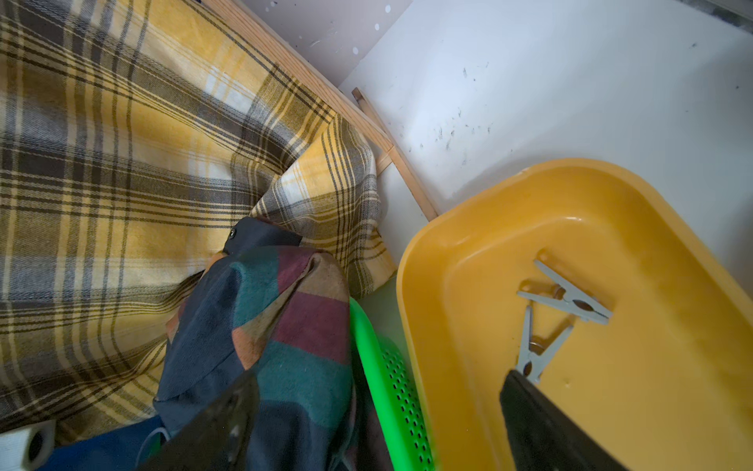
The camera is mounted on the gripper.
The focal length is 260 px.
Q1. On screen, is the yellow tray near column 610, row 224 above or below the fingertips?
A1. Above.

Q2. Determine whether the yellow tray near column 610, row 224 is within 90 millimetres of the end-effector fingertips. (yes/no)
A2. No.

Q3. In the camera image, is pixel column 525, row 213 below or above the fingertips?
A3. Above.

